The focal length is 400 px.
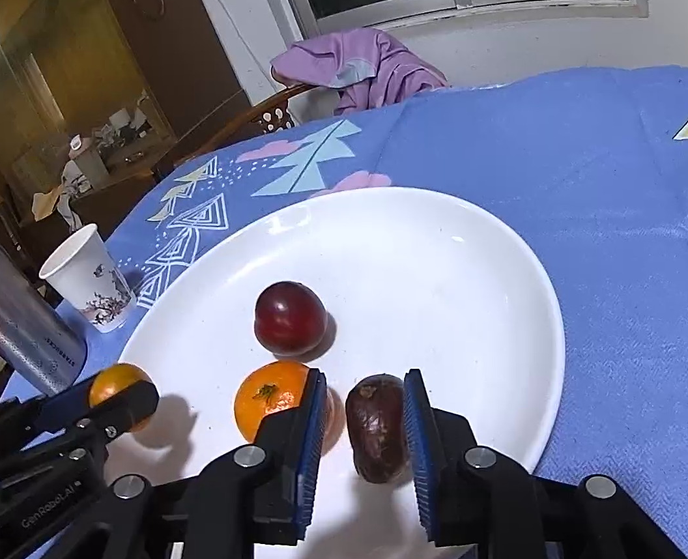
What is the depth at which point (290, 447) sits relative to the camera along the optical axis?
0.272ft

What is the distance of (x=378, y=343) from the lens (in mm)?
211

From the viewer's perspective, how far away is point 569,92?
13.67 inches

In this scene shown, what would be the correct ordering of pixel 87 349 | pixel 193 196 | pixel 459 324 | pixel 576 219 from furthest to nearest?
pixel 193 196
pixel 87 349
pixel 576 219
pixel 459 324

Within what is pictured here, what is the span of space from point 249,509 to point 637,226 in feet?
0.855

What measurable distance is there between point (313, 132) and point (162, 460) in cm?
40.1

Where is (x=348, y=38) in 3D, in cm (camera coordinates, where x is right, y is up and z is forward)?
(0.4, 60.9, 88.7)

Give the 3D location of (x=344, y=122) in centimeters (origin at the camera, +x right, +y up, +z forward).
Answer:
(-0.1, 19.2, 46.4)

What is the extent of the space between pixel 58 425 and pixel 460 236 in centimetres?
24.9

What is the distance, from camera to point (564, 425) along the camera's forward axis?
14.8cm

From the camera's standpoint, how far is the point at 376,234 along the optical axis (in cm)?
26.0

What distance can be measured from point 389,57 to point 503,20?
430mm

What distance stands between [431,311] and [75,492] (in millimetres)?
188

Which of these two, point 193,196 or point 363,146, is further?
point 193,196

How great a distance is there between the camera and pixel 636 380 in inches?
5.76

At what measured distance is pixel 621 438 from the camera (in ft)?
0.433

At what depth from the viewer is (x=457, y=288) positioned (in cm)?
21.1

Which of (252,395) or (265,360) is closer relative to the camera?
(252,395)

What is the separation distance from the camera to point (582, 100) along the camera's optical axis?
0.329 meters

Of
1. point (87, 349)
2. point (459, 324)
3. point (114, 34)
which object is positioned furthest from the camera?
point (114, 34)

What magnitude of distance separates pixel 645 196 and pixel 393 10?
4.035 ft

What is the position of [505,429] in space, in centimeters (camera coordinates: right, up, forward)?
(6.2, -5.8, 13.8)

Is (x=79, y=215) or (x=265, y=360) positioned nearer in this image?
(x=265, y=360)
